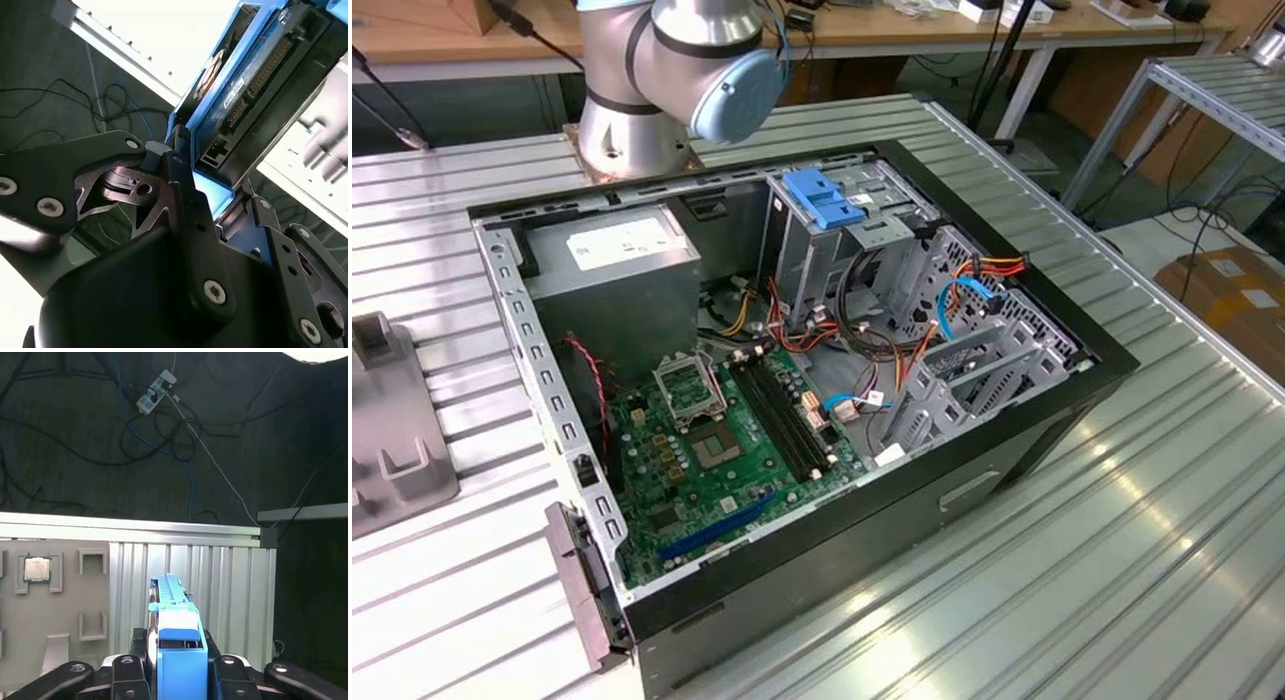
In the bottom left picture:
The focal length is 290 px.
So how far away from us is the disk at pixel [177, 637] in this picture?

12.3 cm

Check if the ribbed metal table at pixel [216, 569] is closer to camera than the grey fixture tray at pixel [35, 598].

Nope

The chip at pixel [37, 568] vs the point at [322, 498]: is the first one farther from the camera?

Nope

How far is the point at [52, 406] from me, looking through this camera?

114.4 cm

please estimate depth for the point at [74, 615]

41.8 cm

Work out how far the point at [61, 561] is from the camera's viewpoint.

40.4 cm

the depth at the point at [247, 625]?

51.7 cm

